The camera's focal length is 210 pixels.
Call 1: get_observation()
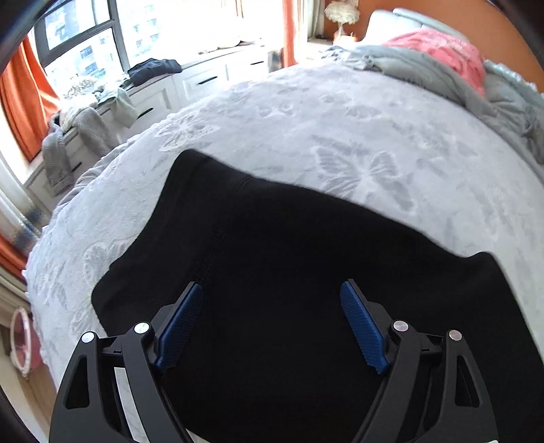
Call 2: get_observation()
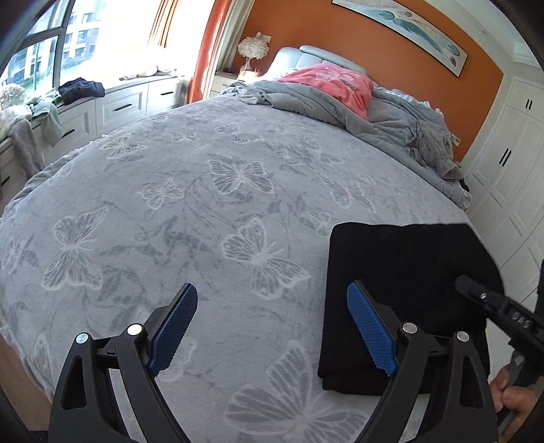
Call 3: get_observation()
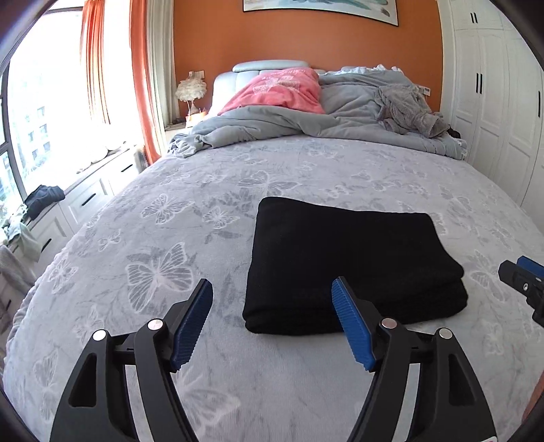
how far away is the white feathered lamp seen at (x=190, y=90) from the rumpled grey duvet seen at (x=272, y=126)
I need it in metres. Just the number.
1.243

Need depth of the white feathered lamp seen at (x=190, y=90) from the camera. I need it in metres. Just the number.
1.485

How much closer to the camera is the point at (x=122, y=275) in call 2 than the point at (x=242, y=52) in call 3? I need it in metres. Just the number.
1.218

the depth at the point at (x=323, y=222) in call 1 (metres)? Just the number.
0.140

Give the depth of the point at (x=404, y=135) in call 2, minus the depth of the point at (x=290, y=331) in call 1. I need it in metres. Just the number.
1.030

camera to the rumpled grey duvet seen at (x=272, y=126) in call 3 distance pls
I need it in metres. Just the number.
0.862

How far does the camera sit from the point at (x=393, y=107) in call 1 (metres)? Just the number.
0.343

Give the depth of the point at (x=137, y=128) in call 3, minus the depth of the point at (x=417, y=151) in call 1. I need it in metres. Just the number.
1.076

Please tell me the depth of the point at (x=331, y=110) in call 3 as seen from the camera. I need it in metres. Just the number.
1.048

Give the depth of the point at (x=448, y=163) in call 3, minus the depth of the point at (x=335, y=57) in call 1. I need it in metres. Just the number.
0.190

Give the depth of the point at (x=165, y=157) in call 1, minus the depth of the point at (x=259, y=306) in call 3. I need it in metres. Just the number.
0.042

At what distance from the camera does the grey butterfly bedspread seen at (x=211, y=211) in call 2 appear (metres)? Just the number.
0.292

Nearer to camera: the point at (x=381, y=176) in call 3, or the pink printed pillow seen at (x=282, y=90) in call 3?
point at (x=381, y=176) in call 3

